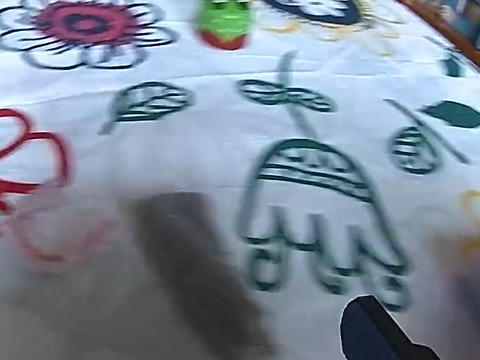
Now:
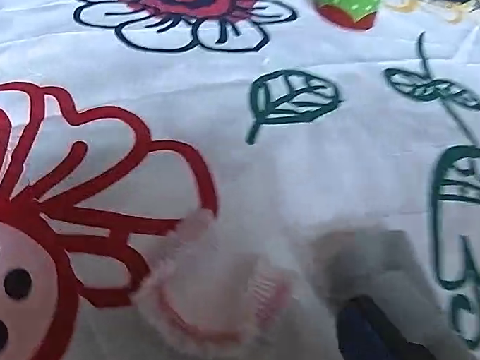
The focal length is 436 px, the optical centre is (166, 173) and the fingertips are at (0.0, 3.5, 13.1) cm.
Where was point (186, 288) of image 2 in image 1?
[37, 228]
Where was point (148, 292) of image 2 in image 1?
[12, 229]
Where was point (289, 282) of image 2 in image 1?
[112, 227]
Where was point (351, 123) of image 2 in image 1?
[193, 121]
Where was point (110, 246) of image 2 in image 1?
out of view
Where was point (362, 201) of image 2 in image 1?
[187, 177]
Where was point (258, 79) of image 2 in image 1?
[124, 89]
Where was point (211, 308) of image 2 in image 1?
[51, 240]
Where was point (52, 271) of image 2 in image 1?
out of view
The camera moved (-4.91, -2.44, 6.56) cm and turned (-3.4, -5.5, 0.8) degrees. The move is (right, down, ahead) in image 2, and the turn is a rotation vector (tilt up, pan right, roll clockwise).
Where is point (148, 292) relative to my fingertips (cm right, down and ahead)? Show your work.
Same point in image 1: (12, 229)
Lens distortion: too large to triangulate
Depth by eye ≈ 14.3 cm
Right of the camera = (x - centre x) · depth / focal length = (148 - 166) · 14.3 / 436 = -0.6 cm
Down from the camera = (y - centre y) · depth / focal length = (292 - 173) · 14.3 / 436 = 3.9 cm
Offset = (right, down, depth) - fingertips = (-0.6, 3.9, 14.3) - (0.0, 3.5, 13.1) = (-0.6, 0.4, 1.2) cm
Between the fingers? maybe
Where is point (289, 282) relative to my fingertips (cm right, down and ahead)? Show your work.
Same point in image 1: (112, 227)
Lens distortion: small
Corrected for the turn = (112, 227) rotated by (3.4, 5.5, -0.8) degrees = (155, 201)
Shift in x = 155 - 289 = -134 px
Pixels from centre = 155 - 166 = -11 px
Depth = (focal length · move right - pixels from centre · move ahead) / shift = (436 · (-4.91) - (-11) · 6.56) / (-134) = (-2140.76 - (-72.16)) / (-134) = -2068.6 / (-134) = 15.4 cm
Right of the camera ≈ 4.6 cm
Down from the camera ≈ 4.0 cm
Offset = (right, down, depth) - fingertips = (4.6, 4.0, 15.4) - (0.0, 3.5, 13.1) = (4.6, 0.5, 2.3) cm
Between the fingers? no
